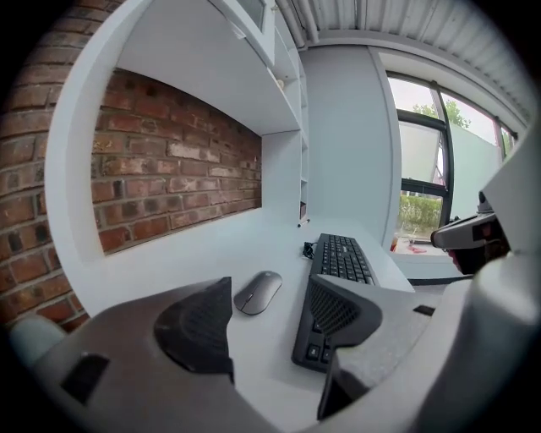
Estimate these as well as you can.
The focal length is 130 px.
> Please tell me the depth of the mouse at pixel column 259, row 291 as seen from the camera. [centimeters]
20.4 centimeters
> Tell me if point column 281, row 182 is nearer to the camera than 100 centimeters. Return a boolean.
true
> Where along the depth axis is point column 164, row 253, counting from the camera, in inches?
11.3 inches
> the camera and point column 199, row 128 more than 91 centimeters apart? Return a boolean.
false
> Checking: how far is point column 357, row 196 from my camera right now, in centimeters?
102.0 centimeters
